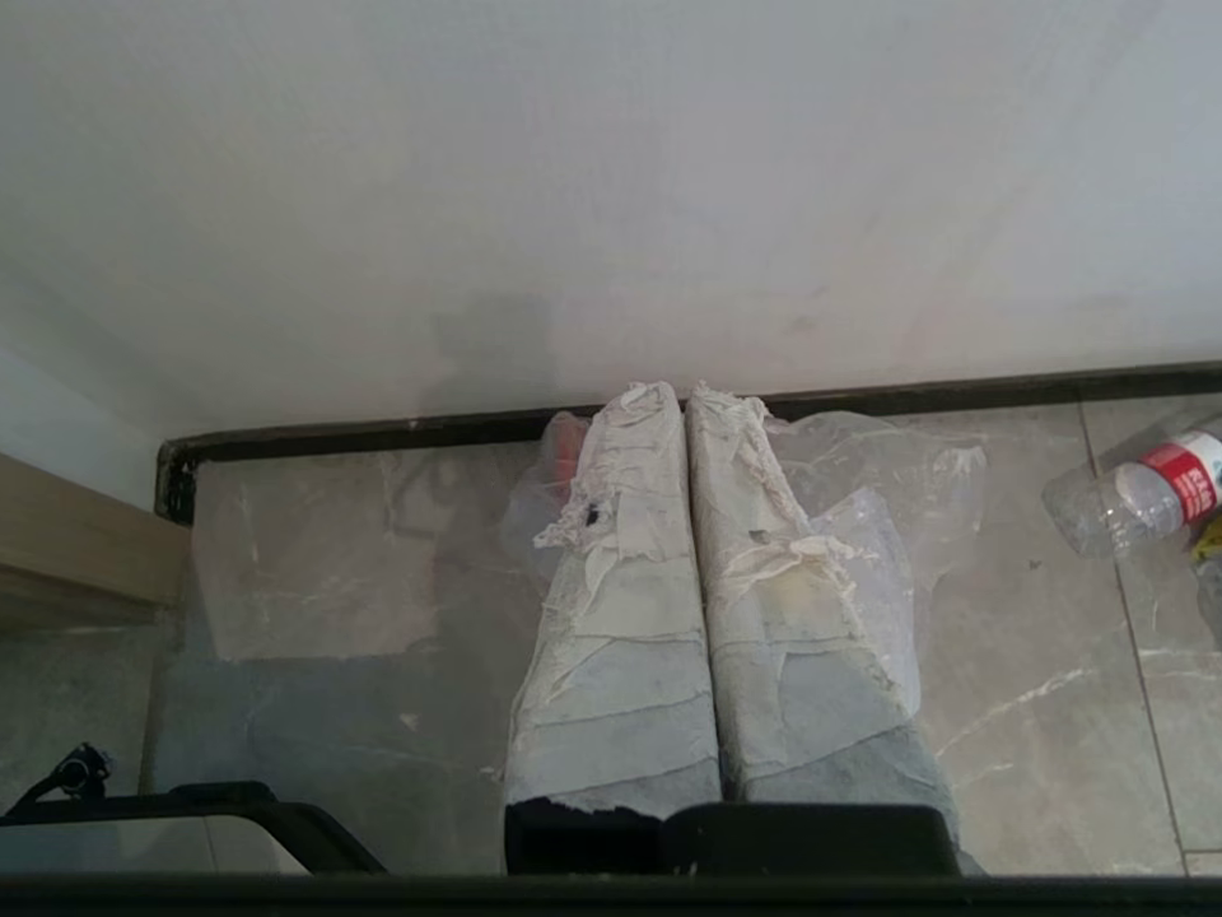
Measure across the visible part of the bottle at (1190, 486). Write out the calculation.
Real size ≈ 6.2 cm
Edge pixels: (1171, 440), (1203, 515)
Size in pixels = √((1203 - 1171)² + (515 - 440)²) = 82 px
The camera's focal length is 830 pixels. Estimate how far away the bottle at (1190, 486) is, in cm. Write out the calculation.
Distance from the camera = focal length · real size / size in pixels = 830 · 6.2 / 82 = 62.8 cm
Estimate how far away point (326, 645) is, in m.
0.689
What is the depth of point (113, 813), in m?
0.447
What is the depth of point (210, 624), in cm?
70.5
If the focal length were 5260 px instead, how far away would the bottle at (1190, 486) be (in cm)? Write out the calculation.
Distance from the camera = focal length · real size / size in pixels = 5260 · 6.2 / 82 = 397.7 cm
